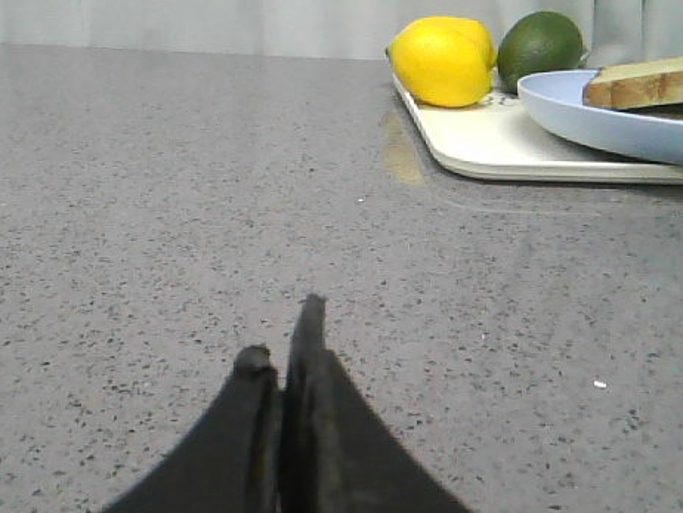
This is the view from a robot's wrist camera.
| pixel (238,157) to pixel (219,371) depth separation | 8 inches |
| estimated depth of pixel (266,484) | 3 inches |
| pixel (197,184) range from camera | 16 inches |
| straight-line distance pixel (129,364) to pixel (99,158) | 9 inches |
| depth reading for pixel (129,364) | 10 inches |
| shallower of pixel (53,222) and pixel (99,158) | pixel (53,222) |
